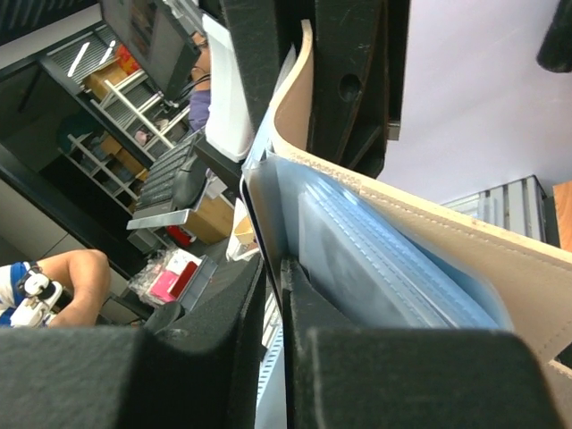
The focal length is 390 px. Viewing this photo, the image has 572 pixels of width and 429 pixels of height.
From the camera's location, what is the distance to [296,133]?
0.137 meters

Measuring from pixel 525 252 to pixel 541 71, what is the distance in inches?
22.07

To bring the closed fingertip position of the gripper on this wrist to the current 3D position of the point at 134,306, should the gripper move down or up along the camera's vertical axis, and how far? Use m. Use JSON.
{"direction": "down", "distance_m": 0.858}

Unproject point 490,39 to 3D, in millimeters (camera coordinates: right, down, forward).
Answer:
(278, -237, 513)

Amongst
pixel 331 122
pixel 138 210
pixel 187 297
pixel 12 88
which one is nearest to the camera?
pixel 331 122

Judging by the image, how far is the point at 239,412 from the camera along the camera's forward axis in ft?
0.297

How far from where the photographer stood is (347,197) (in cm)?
9.9

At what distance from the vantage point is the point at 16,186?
3506 mm

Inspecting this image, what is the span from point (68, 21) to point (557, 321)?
5.006 meters

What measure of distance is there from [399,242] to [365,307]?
1.8 centimetres

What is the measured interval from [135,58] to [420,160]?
0.586 m

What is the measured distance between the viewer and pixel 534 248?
8.3 cm

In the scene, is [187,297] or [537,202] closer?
[537,202]

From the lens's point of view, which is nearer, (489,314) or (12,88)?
(489,314)

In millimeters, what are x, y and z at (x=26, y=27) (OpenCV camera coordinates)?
(-2520, -1820, 3717)

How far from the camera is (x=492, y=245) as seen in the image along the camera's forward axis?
86mm

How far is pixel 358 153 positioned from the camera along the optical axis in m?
0.165

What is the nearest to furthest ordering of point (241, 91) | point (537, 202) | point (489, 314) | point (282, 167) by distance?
point (489, 314) → point (282, 167) → point (241, 91) → point (537, 202)

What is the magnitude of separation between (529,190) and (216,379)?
2.239 ft

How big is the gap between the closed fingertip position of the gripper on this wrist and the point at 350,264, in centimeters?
5.6

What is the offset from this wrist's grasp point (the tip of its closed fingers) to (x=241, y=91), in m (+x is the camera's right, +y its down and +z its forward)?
(-0.035, -0.128, 0.192)

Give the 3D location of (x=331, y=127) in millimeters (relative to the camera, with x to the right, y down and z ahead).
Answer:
(17, -33, 146)

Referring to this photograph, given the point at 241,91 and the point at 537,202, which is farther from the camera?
the point at 537,202

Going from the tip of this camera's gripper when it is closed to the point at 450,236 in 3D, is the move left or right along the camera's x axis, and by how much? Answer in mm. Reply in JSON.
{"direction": "right", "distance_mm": 43}

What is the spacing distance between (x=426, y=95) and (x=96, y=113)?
14.004 feet

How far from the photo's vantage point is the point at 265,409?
65.3 cm

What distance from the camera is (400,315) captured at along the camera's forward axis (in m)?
0.087
